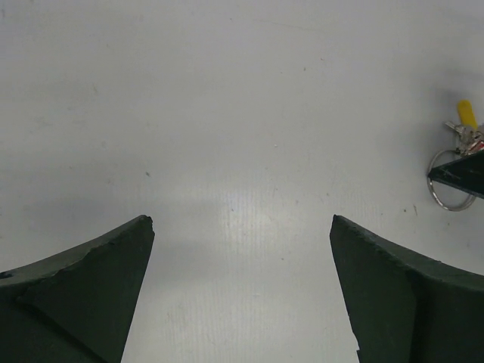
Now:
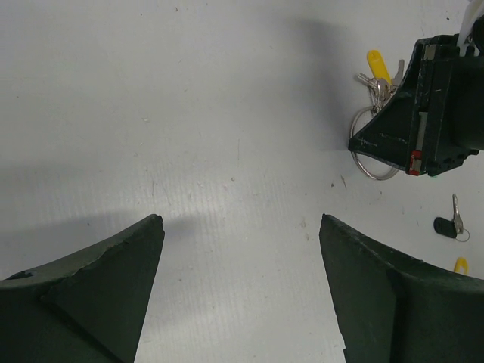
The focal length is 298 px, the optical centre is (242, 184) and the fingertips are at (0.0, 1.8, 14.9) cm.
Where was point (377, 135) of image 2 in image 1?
[464, 170]
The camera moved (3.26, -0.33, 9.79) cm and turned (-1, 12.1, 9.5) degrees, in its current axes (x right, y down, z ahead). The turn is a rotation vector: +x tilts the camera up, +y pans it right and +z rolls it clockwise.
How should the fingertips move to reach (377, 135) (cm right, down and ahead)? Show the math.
Same point in image 1: (464, 170)
Lens distortion: too large to triangulate
Estimated depth: about 27.5 cm
Right of the camera = (x - centre x) * depth / focal length = (377 - 242) * 27.5 / 298 = 12.5 cm
Down from the camera = (y - centre y) * depth / focal length = (135 - 184) * 27.5 / 298 = -4.5 cm
From the fingertips = (right, down, depth) - fingertips = (12.5, -4.5, 27.5) - (0.0, 1.8, 14.9) = (12.5, -6.3, 12.6) cm
Is that point where the fingertips would close? no
